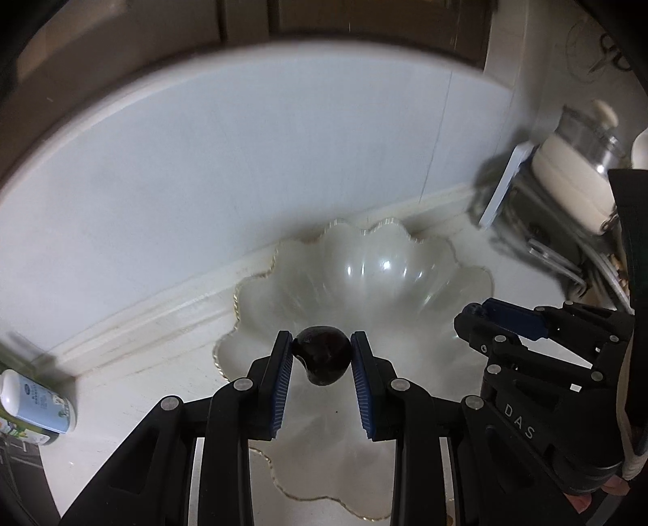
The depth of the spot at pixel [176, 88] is 106 mm.
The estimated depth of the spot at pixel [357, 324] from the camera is 269 mm.
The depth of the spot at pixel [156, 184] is 150 mm.
